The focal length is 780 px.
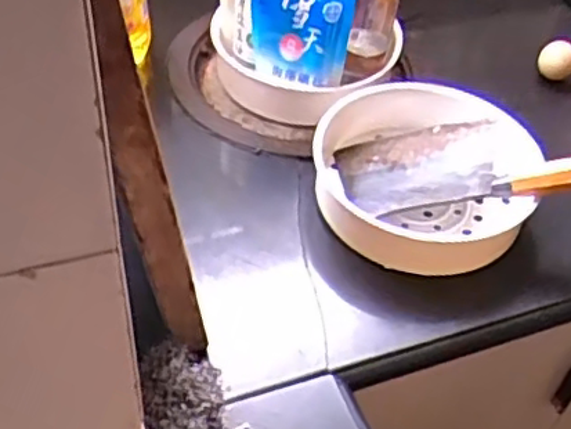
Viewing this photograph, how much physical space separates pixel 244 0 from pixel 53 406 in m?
0.485

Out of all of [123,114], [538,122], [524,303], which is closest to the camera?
[123,114]

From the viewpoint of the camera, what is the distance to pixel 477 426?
0.907 metres

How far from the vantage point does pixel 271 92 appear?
33.67 inches

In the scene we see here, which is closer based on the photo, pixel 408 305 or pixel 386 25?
pixel 408 305

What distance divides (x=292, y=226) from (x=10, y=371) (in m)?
0.344

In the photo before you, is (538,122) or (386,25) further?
(538,122)

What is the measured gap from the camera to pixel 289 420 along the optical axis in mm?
628

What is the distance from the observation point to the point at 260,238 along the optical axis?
2.548 ft

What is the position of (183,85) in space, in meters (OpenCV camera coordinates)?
(-0.123, -0.156, 0.938)

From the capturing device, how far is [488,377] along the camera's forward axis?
30.82 inches

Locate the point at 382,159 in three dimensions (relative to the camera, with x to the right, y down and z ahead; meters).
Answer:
(0.099, -0.056, 0.798)

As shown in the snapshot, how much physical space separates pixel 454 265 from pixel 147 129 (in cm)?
36.2

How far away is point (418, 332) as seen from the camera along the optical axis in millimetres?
713

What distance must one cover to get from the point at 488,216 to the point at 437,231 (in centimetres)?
5.3

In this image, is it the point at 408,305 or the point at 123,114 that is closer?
the point at 123,114

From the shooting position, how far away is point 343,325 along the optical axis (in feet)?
2.353

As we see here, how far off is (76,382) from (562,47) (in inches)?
27.28

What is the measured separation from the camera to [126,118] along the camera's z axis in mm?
447

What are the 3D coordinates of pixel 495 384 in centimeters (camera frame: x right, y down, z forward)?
(21.8, 17.5, 81.1)

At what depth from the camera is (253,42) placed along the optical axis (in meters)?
0.843

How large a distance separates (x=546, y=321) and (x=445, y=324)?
3.90 inches

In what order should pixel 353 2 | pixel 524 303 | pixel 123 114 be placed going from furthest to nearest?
1. pixel 353 2
2. pixel 524 303
3. pixel 123 114
